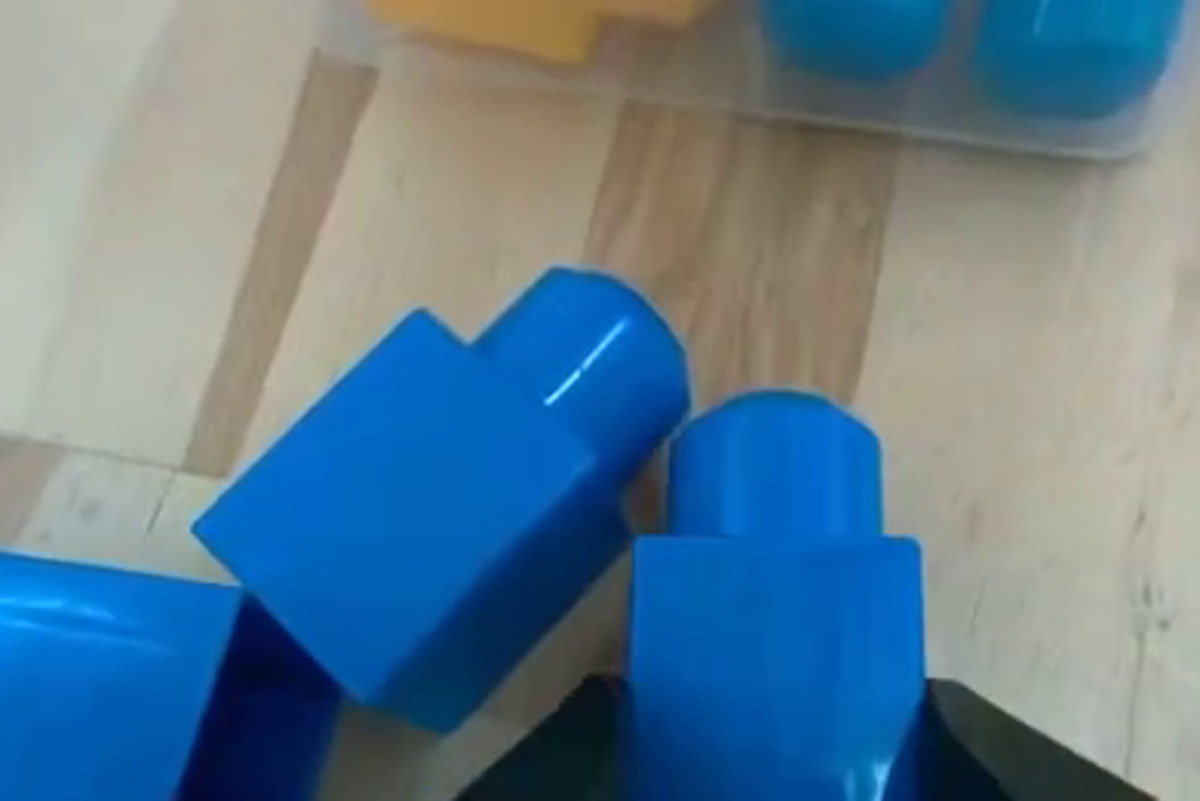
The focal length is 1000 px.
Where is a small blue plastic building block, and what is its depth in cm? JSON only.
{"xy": [774, 633], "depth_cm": 10.2}
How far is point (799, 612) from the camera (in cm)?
10.2
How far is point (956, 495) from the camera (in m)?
0.14
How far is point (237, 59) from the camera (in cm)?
17.3
